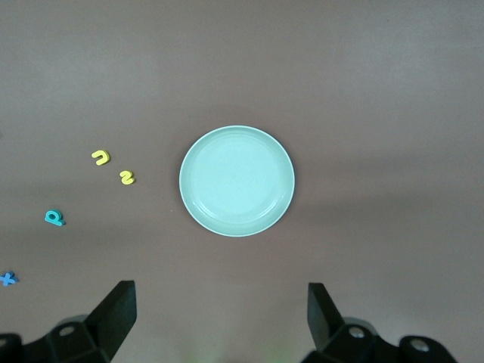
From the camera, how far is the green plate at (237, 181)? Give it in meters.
I'd estimate 0.525 meters.
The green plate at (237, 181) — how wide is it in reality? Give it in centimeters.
Maybe 19.8 centimeters.
